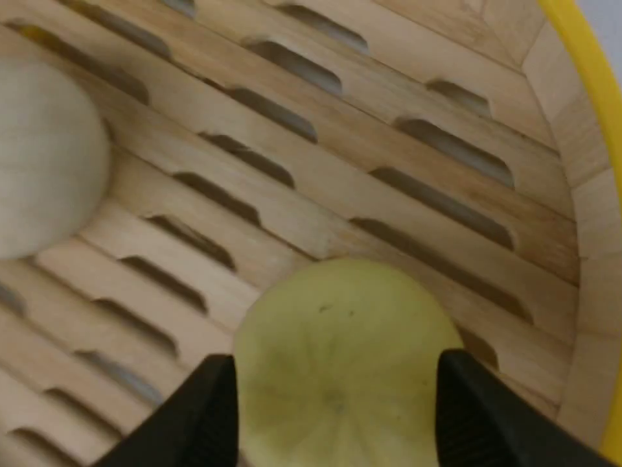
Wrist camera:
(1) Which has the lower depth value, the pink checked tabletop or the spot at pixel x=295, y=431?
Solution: I don't see any pink checked tabletop in this image.
(2) From this vantage point, how far off is the spot at pixel x=297, y=59? Use inches.
Solution: Depth: 6.9 inches.
(3) Checking: how far is the spot at pixel x=37, y=351 from my camera right now? Use inches.
Solution: Looks like 6.8 inches.
(4) Find a beige bun. Give the pixel, then the depth in inches.
Solution: x=0, y=156, 5.9 inches
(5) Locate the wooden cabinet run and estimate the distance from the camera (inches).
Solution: The camera can't see the wooden cabinet run from here.
(6) At which pixel can you see the yellow bun, and how far away, in inches?
Solution: x=343, y=336, 5.0 inches
